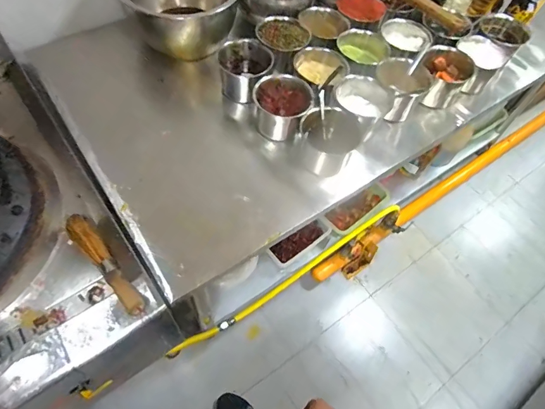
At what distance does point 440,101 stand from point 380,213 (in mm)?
486

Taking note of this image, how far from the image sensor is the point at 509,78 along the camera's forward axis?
1.125 meters

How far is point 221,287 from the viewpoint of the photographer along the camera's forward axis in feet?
3.994

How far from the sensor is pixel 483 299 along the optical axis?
4.842 ft

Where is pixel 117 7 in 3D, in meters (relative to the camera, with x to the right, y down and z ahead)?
(-0.388, -0.493, 0.943)

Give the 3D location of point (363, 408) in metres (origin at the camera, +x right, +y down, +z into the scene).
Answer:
(0.311, 0.695, 1.291)

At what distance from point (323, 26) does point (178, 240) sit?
0.658 m

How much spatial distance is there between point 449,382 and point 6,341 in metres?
1.299

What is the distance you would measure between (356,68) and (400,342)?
3.245ft

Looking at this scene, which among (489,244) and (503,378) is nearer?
(503,378)

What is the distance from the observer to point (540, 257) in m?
1.583

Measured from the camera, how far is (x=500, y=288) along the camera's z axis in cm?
154.8

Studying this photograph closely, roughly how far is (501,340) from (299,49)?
126.0 centimetres

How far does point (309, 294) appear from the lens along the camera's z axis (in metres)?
1.443

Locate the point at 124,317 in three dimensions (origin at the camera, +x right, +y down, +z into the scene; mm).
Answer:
(-243, 186, 620)

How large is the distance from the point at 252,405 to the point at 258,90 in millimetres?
1001

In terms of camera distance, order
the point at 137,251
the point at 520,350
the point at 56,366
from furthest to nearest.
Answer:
the point at 520,350, the point at 137,251, the point at 56,366

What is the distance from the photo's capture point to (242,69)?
36.64 inches

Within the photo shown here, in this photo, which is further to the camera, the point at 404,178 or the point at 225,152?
the point at 404,178

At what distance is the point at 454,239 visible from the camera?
1616 mm

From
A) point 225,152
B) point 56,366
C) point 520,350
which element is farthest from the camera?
point 520,350

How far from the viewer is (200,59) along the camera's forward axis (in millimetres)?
985

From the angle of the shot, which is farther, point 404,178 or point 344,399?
point 404,178
